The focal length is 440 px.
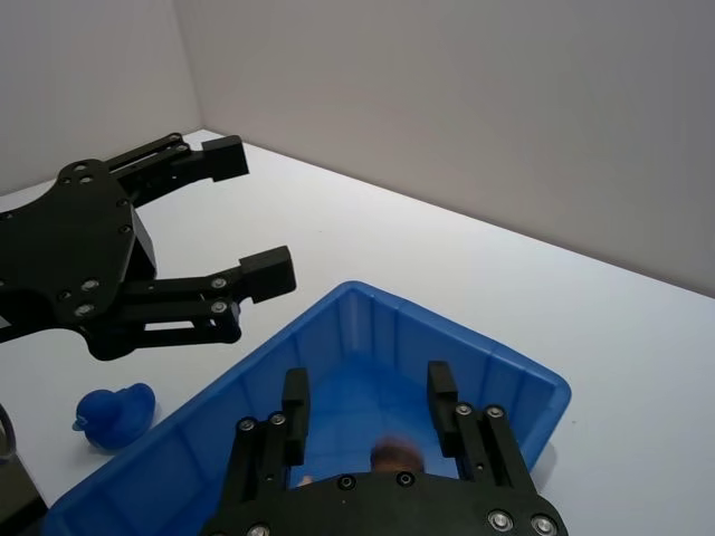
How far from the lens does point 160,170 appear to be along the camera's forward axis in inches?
7.75

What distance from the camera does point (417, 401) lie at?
13.33 inches

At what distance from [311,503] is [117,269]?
10.2cm

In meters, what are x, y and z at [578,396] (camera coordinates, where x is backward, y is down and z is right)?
(-0.342, 0.101, 0.175)

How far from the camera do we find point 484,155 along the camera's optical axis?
0.518 metres

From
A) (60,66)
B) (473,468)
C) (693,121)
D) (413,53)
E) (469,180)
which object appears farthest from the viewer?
(60,66)

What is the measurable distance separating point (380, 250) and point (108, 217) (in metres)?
0.364

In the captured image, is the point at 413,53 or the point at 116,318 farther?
the point at 413,53

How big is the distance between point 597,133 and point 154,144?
0.408 meters

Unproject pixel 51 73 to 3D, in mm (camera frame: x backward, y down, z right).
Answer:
(-638, -287, -444)

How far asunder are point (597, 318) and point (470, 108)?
263 millimetres

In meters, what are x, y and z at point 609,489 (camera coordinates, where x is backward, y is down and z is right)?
(-0.284, 0.144, 0.165)

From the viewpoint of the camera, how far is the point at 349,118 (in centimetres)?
61.6

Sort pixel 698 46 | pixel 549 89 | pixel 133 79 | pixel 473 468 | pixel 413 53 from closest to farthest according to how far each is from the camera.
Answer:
pixel 473 468 → pixel 698 46 → pixel 549 89 → pixel 413 53 → pixel 133 79

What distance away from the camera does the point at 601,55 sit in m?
0.396

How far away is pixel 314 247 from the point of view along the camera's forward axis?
1.714 ft

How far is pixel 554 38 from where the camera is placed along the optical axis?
1.356 feet

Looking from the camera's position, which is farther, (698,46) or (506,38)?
(506,38)

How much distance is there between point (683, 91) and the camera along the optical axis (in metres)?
0.372

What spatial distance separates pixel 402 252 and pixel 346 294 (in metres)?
0.177

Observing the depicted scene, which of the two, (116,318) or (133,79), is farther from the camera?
(133,79)

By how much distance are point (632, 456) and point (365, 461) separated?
0.185m

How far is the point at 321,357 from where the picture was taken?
0.345m
